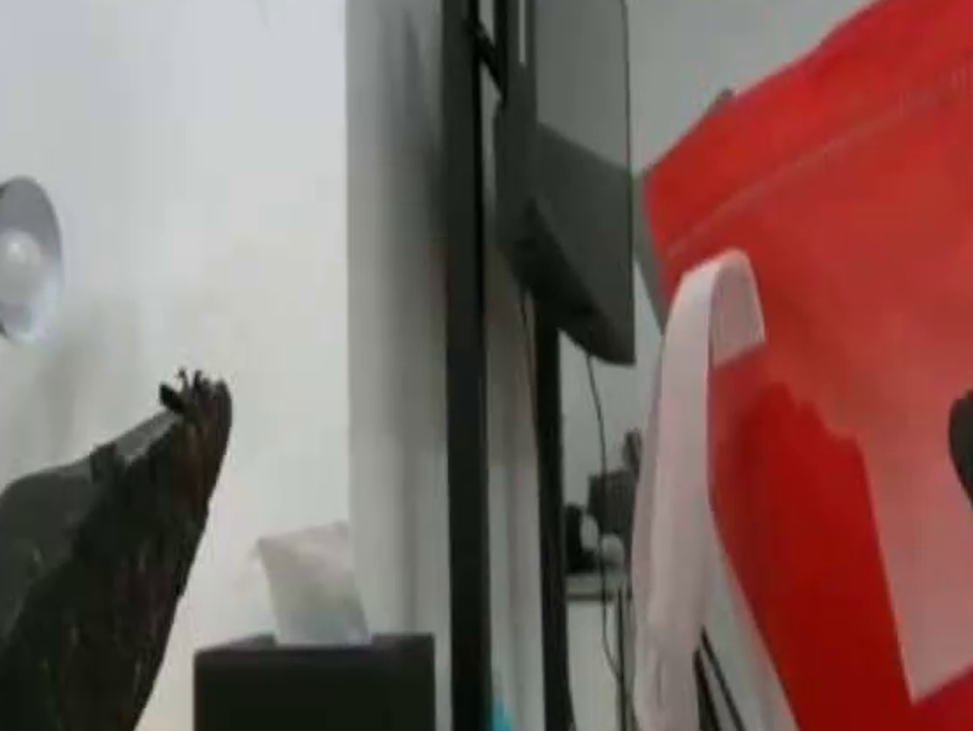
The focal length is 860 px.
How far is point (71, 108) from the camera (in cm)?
102.4
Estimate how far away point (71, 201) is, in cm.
102.1
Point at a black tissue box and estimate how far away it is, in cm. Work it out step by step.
Location: (292, 717)
Opposite edges: (194, 713), (434, 713)
Span in pixels = 434 - 194 = 240 px
Physical span ≈ 22.5 cm
Distance = focal length · physical span / span in pixels = 860 · 22.5 / 240 = 80.6 cm
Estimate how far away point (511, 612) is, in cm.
142.5
